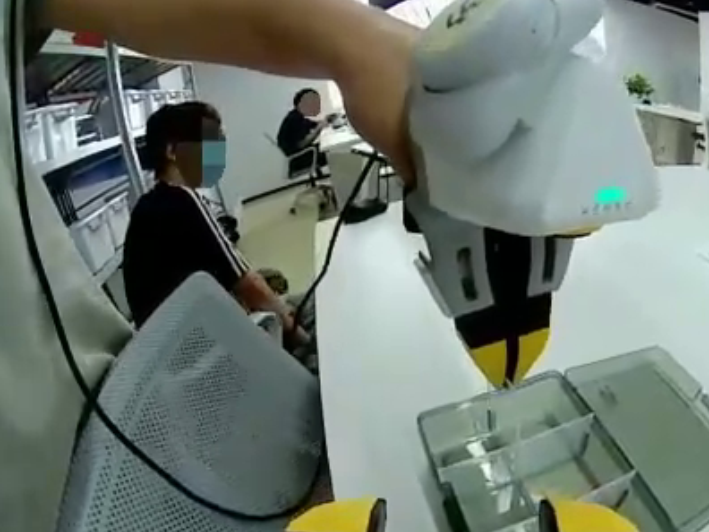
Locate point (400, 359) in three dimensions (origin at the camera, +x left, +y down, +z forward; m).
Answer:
(-0.046, 0.096, 0.380)

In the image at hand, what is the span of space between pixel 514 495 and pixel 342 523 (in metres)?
0.195

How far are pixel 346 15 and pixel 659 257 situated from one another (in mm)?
537

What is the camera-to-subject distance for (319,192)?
418.0 centimetres

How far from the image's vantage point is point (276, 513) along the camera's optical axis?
23.9 centimetres

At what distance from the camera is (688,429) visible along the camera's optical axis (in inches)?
7.23

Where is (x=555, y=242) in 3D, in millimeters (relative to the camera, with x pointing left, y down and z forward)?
(-97, -14, 166)

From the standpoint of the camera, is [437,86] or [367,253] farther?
[367,253]

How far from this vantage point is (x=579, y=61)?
7.3 centimetres

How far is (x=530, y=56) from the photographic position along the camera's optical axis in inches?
2.64

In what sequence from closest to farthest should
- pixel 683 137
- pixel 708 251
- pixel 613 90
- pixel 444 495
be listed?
pixel 613 90 < pixel 444 495 < pixel 708 251 < pixel 683 137

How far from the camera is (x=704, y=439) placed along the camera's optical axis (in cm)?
16.9

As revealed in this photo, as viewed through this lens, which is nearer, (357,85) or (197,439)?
(357,85)

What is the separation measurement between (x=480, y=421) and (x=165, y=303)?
0.272m

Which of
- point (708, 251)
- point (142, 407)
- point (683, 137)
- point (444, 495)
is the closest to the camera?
point (444, 495)

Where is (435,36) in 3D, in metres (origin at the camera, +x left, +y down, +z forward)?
(-0.016, -0.058, 0.080)

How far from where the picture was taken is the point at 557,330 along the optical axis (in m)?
0.352

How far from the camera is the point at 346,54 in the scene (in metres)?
0.150

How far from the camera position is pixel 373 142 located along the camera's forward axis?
0.157 m

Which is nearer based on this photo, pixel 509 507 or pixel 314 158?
pixel 509 507

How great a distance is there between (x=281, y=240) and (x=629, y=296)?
301.6 cm

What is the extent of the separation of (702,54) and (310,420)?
6.715 metres

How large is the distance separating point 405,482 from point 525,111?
0.265 metres
